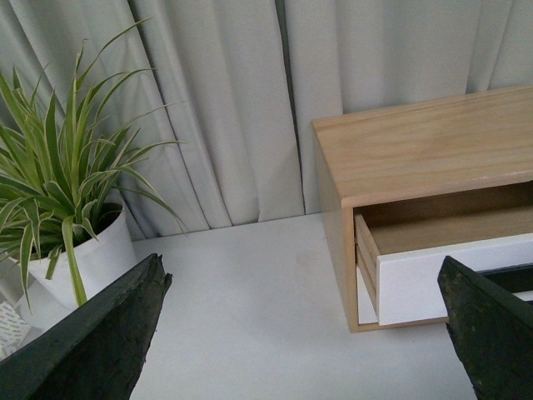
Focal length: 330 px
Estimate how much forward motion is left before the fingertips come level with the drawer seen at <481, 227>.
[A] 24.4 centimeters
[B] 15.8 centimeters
[A] 24.4 centimeters
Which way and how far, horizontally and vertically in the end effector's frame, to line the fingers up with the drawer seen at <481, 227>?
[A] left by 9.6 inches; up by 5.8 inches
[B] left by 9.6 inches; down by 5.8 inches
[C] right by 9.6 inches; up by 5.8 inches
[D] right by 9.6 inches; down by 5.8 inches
[D] right by 9.6 inches; down by 5.8 inches
